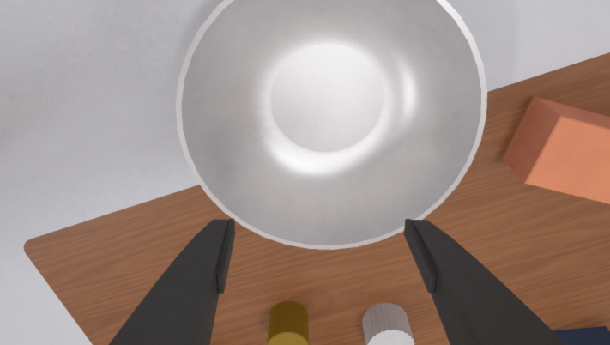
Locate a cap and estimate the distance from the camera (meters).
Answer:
(388,334), 0.349 meters

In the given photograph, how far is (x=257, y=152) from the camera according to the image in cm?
30.1

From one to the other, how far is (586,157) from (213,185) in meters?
0.214

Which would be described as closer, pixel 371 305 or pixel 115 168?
pixel 115 168

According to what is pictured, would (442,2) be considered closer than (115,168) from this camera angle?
Yes

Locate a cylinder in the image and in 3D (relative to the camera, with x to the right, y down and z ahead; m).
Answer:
[288,332], at (-0.012, 0.112, 0.341)

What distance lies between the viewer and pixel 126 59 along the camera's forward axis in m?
0.283

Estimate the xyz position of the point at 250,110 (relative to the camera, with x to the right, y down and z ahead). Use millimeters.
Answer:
(-33, -38, 293)

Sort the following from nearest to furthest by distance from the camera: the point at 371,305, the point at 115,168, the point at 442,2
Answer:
the point at 442,2 → the point at 115,168 → the point at 371,305

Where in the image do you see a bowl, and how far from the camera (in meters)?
(331, 102), 0.293 meters

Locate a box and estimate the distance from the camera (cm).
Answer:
(583, 154), 27.7 cm

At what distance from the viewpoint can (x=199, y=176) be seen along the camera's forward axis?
27.3 centimetres

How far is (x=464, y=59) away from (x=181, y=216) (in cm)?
20.7

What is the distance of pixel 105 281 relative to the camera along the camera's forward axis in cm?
35.8

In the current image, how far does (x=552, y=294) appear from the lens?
370 mm

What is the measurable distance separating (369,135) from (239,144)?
0.265 ft

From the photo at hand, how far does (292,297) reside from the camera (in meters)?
0.368

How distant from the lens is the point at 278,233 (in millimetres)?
295

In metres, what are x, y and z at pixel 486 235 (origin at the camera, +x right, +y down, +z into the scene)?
(0.127, 0.044, 0.345)

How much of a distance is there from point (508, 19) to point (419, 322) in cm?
23.1

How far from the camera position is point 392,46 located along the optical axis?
0.903ft
